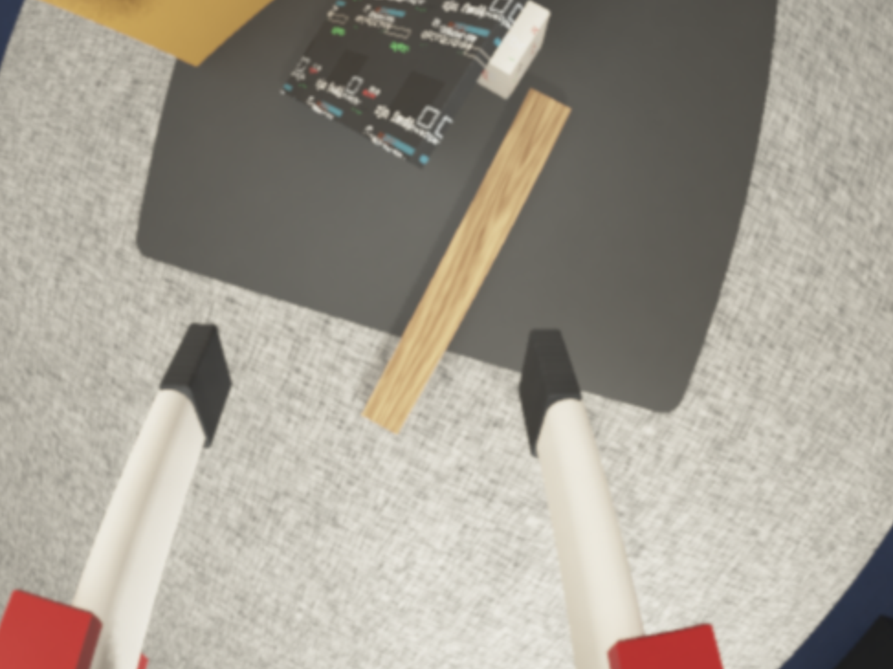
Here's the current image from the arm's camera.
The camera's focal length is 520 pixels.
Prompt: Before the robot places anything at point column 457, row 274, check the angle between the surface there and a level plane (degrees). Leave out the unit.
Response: 0

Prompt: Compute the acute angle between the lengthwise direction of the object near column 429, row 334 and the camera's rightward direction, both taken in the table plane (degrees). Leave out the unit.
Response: 62

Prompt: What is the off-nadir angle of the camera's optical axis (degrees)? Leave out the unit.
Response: 13

